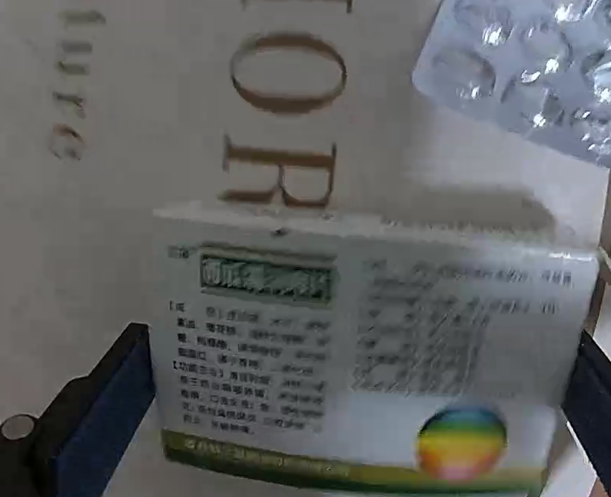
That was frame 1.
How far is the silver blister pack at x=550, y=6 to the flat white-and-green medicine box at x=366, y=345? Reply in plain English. Straight line: 3.5 inches.
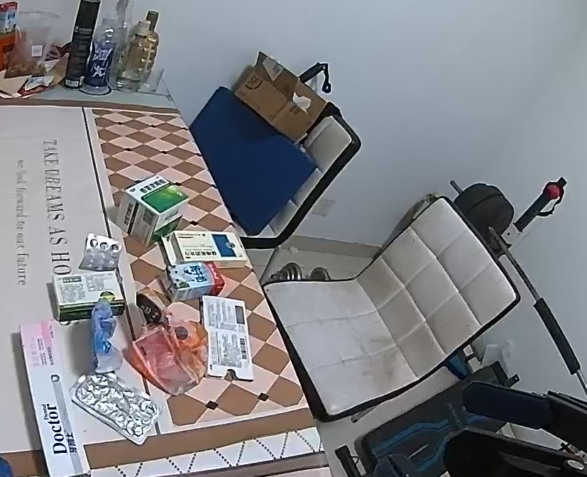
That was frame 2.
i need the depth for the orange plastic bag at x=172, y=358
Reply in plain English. Estimated at 20.4 inches.
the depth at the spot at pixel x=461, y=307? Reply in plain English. Maybe 45.0 inches.
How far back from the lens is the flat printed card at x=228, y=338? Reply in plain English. I'd say 23.9 inches.
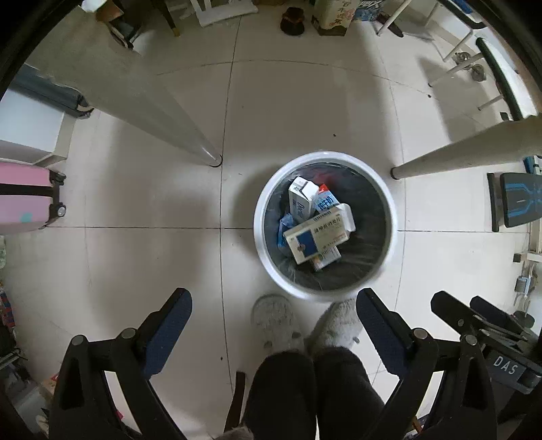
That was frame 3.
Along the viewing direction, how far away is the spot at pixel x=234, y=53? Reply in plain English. The depth is 21.0 inches.
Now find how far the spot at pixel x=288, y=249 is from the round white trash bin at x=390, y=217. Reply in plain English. My estimate is 8.3 inches.
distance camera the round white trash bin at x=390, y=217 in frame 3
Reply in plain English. 12.6 inches or so.
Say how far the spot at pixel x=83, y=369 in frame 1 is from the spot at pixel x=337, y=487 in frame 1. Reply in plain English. Around 3.3 inches.
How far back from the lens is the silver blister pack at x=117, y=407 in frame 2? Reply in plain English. Its depth is about 17.9 inches.
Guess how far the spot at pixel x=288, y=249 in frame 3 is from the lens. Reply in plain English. 16.8 inches or so.
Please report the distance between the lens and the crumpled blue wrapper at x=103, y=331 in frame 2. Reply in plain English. Somewhere near 18.0 inches.
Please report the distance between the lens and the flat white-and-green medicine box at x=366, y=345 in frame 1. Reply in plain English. I'd estimate 3.6 inches.
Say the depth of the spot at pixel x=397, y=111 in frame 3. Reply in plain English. It's roughly 21.8 inches from the lens.
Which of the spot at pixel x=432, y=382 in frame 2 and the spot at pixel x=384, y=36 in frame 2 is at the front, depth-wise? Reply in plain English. The spot at pixel x=384, y=36 in frame 2 is closer.
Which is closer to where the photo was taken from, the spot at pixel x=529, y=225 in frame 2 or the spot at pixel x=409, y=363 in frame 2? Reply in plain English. The spot at pixel x=409, y=363 in frame 2, it seems.
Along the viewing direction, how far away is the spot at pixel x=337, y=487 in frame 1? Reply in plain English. The depth is 3.9 inches.
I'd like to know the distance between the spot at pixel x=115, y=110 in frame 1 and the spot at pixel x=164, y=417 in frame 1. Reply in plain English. approx 3.0 inches
